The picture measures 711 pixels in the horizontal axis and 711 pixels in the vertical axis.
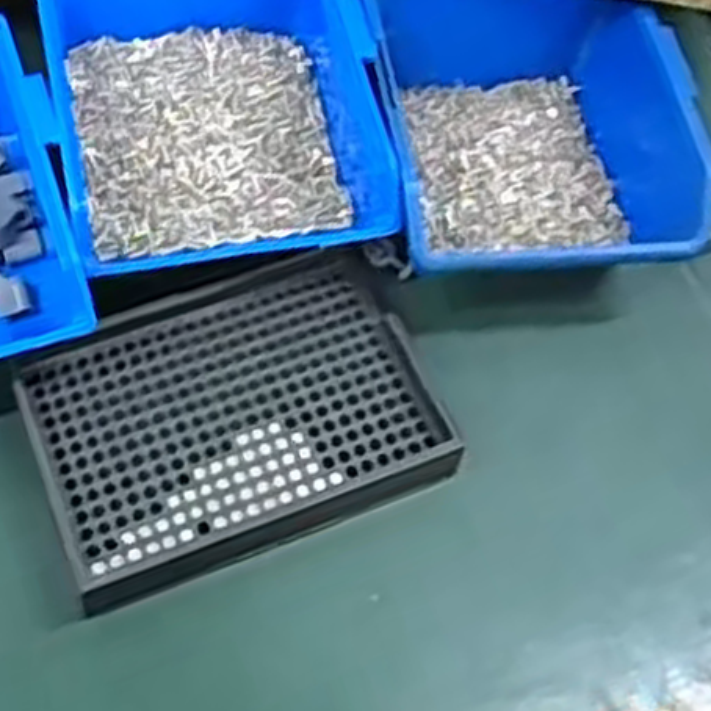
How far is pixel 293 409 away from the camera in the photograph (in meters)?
0.415

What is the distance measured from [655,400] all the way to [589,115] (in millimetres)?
129

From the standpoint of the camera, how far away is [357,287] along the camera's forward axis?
44.1cm

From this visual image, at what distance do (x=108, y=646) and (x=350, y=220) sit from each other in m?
0.173

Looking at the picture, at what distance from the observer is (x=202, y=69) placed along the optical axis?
46.5 cm

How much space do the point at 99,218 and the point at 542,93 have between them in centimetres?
19.9

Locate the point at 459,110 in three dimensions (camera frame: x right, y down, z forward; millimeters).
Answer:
(43, -103, 494)

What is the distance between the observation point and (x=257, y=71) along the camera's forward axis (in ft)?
1.536

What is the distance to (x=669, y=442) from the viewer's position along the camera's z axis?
439 millimetres

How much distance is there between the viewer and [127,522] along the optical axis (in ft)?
1.276

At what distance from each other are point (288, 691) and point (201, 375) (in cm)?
10.8

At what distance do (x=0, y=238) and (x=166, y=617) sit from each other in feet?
0.500

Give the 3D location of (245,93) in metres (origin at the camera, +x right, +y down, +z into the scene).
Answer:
(-0.044, -0.105, 0.465)

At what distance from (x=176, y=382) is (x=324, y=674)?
0.353 ft

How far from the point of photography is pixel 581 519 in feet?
1.363

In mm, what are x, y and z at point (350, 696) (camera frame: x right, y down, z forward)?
(-3, 103, 382)

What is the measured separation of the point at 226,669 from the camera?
38.2cm

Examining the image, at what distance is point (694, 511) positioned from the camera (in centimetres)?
43.1
